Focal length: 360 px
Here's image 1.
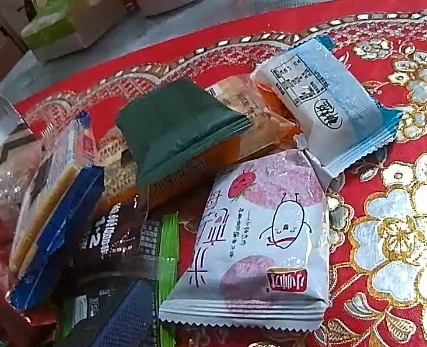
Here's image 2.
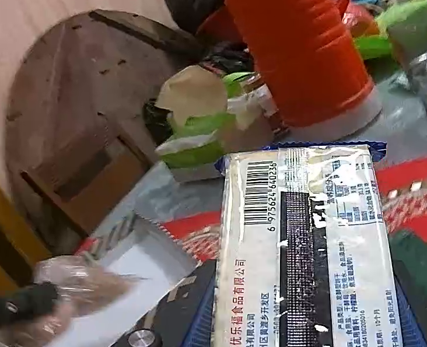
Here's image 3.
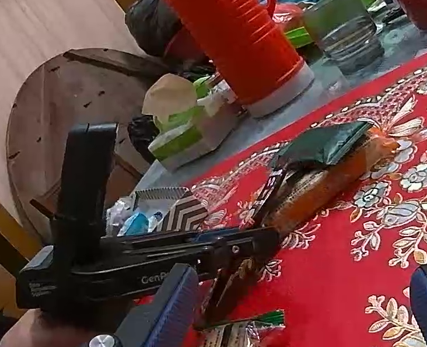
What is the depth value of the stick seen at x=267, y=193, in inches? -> 11.1
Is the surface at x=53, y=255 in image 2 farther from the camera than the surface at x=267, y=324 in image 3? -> Yes
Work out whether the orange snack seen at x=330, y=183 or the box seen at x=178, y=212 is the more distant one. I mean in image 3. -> box
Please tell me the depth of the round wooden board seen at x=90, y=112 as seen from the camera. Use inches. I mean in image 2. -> 50.0
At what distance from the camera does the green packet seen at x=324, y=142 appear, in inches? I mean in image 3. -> 10.6
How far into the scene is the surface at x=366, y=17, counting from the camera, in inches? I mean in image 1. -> 9.0
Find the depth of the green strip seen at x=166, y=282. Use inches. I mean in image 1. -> 5.5
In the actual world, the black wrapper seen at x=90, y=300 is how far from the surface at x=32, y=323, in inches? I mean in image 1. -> 1.2
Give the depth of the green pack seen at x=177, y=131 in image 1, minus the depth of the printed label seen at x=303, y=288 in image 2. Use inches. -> 2.7
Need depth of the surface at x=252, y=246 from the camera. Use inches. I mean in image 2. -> 4.3
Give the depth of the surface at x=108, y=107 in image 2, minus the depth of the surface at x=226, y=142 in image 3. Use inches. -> 28.4
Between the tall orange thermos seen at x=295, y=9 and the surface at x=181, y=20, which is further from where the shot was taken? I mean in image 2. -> surface at x=181, y=20
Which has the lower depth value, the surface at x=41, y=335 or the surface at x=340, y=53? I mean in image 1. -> surface at x=41, y=335
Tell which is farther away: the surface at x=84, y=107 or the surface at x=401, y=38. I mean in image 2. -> surface at x=84, y=107
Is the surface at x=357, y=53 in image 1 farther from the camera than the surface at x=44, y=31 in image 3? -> No
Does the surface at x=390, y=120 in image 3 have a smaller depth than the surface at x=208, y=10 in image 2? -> Yes
